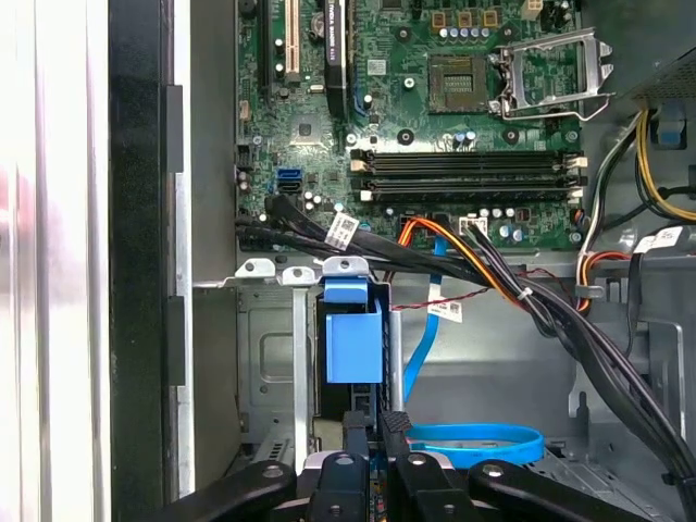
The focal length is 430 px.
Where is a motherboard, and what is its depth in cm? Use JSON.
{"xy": [368, 116], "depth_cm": 30.6}
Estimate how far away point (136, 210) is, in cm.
14.7
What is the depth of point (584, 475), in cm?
27.9
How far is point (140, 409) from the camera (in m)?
0.15
